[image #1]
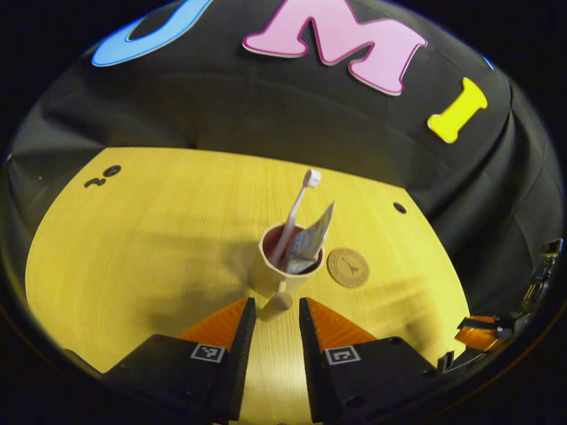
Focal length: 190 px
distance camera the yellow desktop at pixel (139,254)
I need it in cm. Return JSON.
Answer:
{"estimate_cm": 22.5}
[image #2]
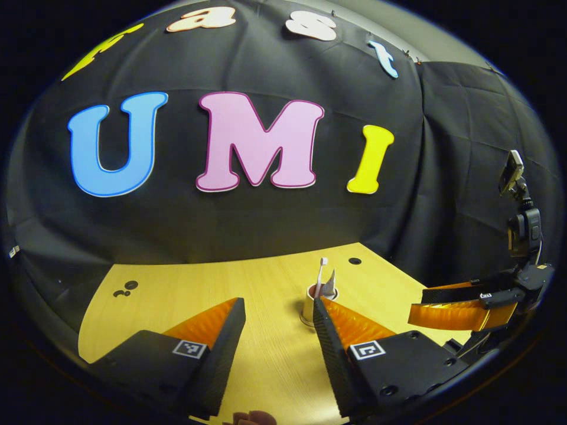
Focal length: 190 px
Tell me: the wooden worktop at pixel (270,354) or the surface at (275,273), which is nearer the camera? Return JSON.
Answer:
{"estimate": "wooden worktop at pixel (270,354)"}
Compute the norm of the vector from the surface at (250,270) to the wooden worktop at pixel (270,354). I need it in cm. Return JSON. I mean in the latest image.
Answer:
{"estimate_cm": 35.2}
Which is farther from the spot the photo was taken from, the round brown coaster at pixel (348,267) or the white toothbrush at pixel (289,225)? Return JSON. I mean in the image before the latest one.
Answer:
{"estimate": "round brown coaster"}
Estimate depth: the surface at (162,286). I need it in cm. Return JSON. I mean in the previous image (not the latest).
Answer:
{"estimate_cm": 20.5}
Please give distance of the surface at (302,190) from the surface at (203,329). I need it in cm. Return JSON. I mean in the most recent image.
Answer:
{"estimate_cm": 54.5}
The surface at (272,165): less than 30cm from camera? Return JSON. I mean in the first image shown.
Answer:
{"estimate": false}
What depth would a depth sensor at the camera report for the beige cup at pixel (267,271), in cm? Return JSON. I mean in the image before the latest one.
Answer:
{"estimate_cm": 19.0}
